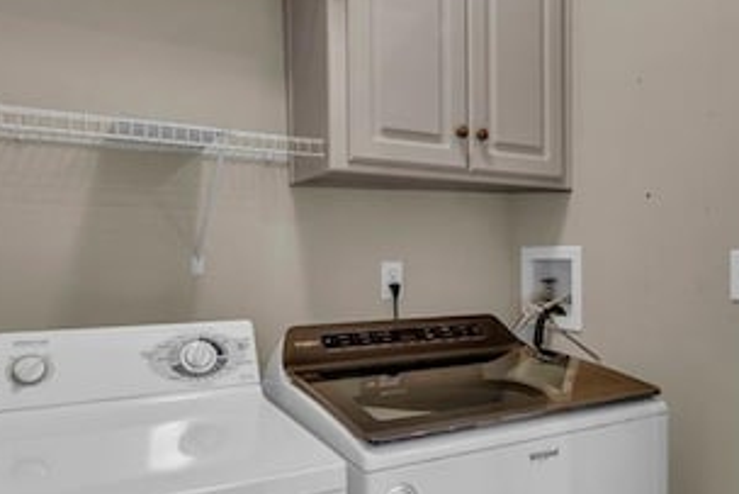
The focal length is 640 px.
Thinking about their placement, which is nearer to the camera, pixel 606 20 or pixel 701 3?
pixel 701 3

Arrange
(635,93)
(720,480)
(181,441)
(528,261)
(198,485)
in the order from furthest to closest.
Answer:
1. (528,261)
2. (635,93)
3. (720,480)
4. (181,441)
5. (198,485)

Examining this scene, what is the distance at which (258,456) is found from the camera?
1.08 metres

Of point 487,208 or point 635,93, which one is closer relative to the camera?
point 635,93

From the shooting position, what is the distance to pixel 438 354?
181cm

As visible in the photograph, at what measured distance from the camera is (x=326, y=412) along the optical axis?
1261mm

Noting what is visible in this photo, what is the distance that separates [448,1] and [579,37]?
456 millimetres

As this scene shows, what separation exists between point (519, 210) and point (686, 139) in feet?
2.31

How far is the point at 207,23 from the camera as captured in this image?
1.79 metres

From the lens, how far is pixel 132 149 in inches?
67.1

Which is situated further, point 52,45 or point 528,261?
point 528,261

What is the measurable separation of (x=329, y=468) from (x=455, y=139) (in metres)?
0.98

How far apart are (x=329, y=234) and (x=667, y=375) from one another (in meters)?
1.02

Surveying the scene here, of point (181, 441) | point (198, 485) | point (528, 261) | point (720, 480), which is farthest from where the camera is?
point (528, 261)

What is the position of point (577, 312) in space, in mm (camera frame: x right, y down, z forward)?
(646, 203, 1878)

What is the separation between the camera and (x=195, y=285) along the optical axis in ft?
5.82

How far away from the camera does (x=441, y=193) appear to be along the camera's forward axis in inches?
81.1

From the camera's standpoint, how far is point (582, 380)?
1.42 metres

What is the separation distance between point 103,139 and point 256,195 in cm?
38

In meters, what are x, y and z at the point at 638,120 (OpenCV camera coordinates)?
(0.74, -0.35, 1.66)

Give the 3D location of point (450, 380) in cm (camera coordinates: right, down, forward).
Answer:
(21, 33, 156)

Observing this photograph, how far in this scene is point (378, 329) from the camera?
5.85 feet

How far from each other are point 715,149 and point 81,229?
5.02 feet
